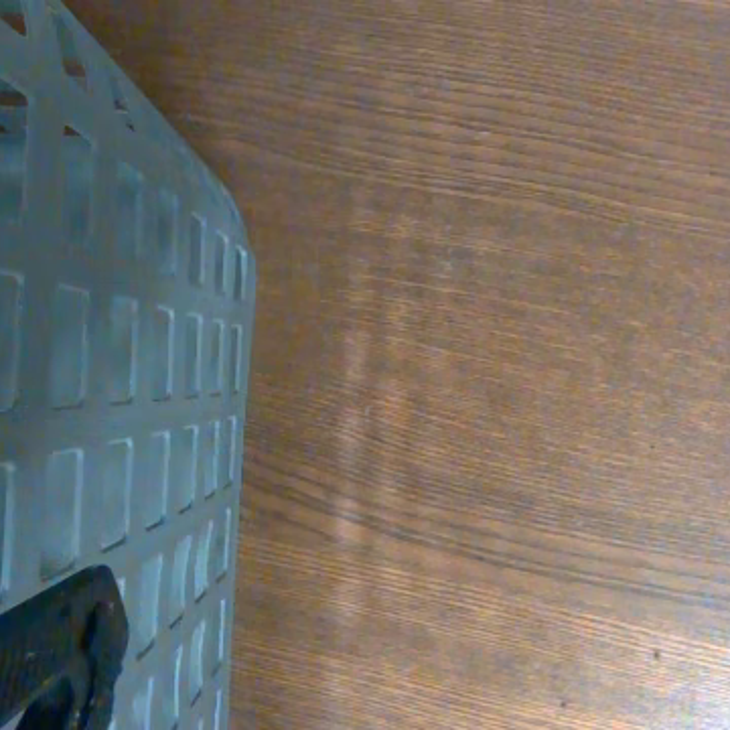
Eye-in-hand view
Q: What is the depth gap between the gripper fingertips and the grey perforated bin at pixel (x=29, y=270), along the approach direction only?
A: 5.5 centimetres from the fingertips.
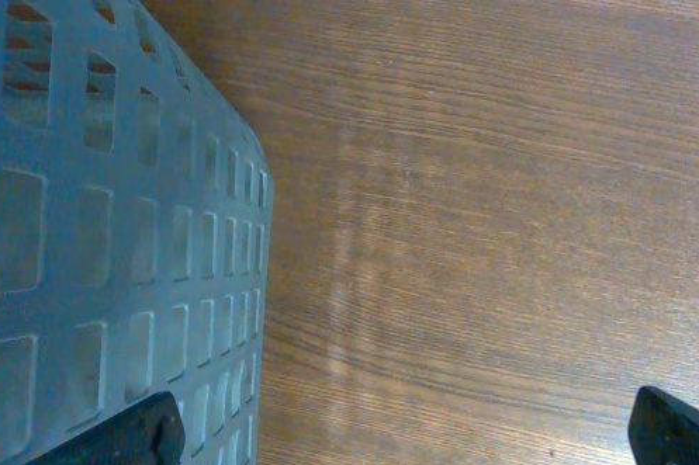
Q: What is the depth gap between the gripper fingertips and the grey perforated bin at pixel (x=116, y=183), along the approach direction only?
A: 5.5 centimetres from the fingertips.
